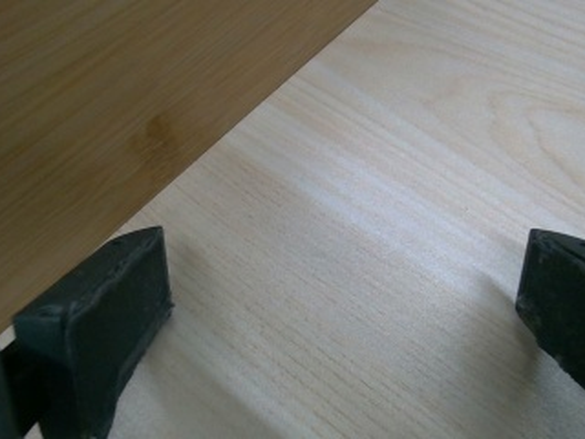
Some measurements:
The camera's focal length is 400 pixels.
Q1. Compare the depth of the box wall seen at (57, 117) and the spot at pixel (315, 286). Which is farther?
A1. The spot at pixel (315, 286)

Q2. Is the spot at pixel (450, 370) more than 0.2 meters from where the picture was taken?
A2. No

Q3. depth of the spot at pixel (578, 61)
A3. Approximately 0.138 meters

Q4. The spot at pixel (359, 366) — depth?
A4. Approximately 0.092 meters

Q5. Depth estimate for the spot at pixel (247, 105), please.
A5. Approximately 0.127 meters

Q6. Which is closer to the camera if you compare the spot at pixel (35, 363) and the spot at pixel (185, 405)?
A6. The spot at pixel (35, 363)

